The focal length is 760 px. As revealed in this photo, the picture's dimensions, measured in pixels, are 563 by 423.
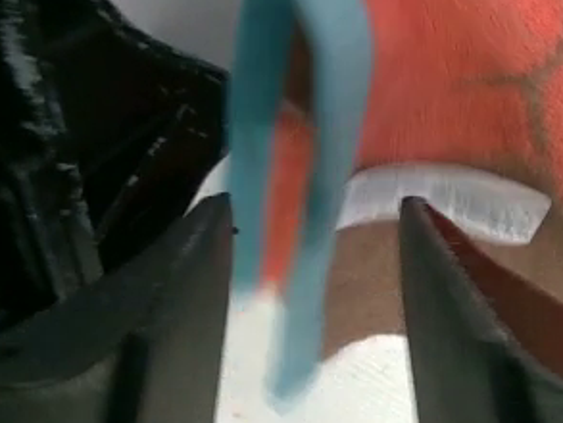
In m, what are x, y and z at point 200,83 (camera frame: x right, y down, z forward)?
(-0.019, -0.030, 0.176)

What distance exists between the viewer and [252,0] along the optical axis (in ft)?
0.565

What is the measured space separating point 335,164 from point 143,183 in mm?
44

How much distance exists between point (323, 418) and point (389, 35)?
15.3cm

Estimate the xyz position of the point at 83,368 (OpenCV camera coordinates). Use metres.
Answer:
(-0.017, 0.014, 0.069)

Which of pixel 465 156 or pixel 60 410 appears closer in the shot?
pixel 60 410

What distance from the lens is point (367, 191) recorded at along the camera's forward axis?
0.655 feet

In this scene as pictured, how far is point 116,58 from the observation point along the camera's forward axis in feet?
0.484

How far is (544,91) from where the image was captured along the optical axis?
17.0 centimetres

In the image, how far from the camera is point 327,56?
0.159m

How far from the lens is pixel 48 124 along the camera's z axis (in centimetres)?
12.2

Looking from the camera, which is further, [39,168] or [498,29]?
[498,29]

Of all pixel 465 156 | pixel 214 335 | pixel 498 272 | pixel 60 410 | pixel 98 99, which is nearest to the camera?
pixel 60 410

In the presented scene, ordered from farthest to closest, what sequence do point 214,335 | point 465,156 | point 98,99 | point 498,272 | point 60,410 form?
point 465,156, point 98,99, point 214,335, point 498,272, point 60,410

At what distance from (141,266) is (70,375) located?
0.043 m

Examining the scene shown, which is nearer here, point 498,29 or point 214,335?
point 214,335

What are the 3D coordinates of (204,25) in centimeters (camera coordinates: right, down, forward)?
(-2.3, -5.5, 22.0)

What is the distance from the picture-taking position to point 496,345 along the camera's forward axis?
7.7 centimetres

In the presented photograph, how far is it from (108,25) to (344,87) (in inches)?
2.18

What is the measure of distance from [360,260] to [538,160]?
0.199ft

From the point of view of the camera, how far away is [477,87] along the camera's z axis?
0.575 ft

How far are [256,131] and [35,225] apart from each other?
7.4cm

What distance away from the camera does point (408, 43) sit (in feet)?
0.558
